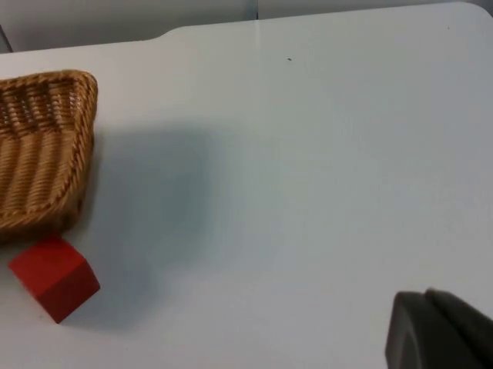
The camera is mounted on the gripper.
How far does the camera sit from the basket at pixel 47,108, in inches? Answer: 22.0 in.
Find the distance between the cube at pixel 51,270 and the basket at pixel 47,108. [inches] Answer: 9.7 in.
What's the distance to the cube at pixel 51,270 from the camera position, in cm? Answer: 39.5 cm.
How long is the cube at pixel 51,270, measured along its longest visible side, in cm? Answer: 6.7 cm.
